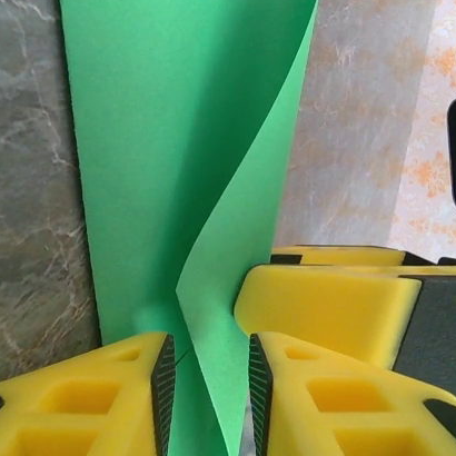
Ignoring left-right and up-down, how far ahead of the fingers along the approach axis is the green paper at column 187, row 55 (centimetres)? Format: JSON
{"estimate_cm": 2.4}

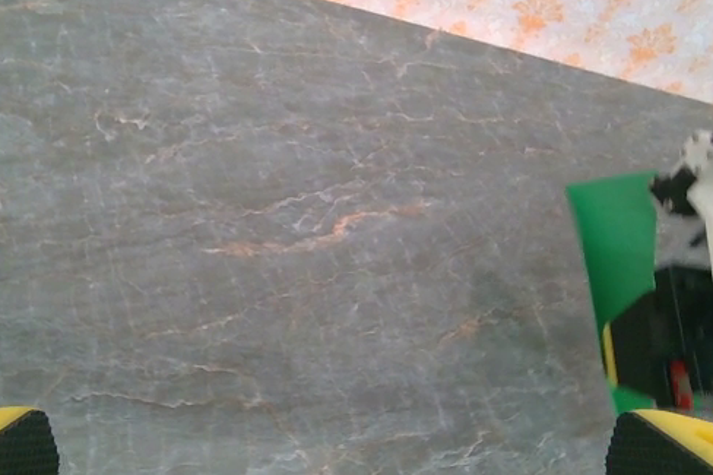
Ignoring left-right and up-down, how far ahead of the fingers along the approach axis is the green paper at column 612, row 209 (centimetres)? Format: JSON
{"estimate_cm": 24.3}

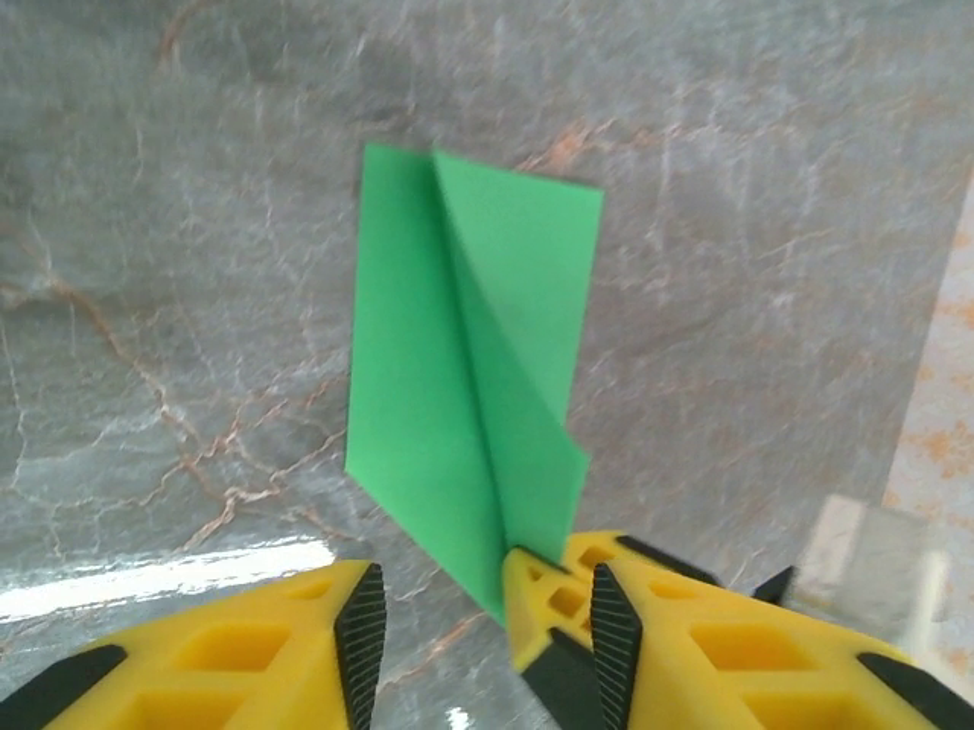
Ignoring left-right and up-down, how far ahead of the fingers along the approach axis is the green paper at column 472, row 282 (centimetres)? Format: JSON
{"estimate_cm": 10.8}

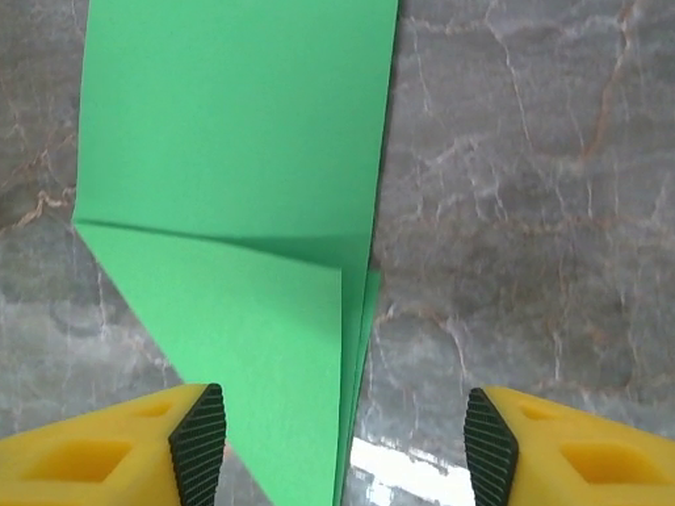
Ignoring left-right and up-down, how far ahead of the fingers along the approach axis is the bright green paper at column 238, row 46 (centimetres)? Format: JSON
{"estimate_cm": 9.6}

